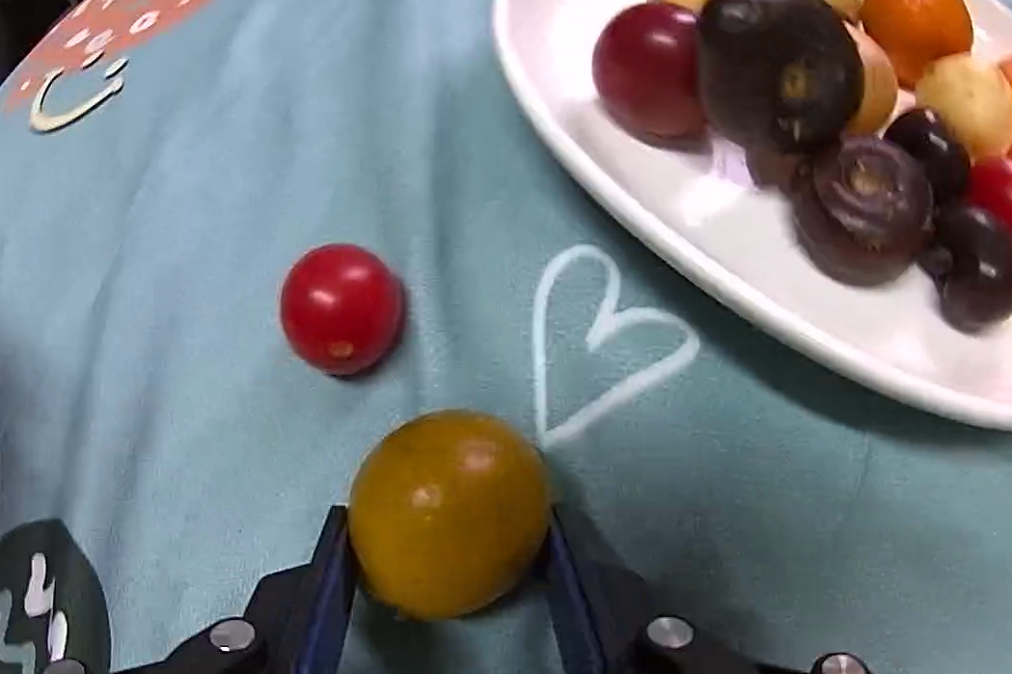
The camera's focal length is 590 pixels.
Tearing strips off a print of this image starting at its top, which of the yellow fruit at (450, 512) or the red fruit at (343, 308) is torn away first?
the red fruit
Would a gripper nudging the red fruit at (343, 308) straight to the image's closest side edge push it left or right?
left
